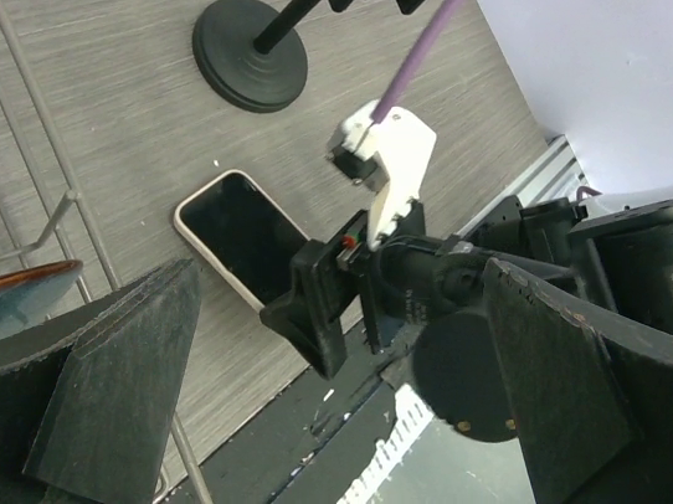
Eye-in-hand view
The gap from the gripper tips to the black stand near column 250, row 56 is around 0.33 m.
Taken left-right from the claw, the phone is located 0.09 m left.
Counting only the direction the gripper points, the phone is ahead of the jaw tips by 0.16 m.
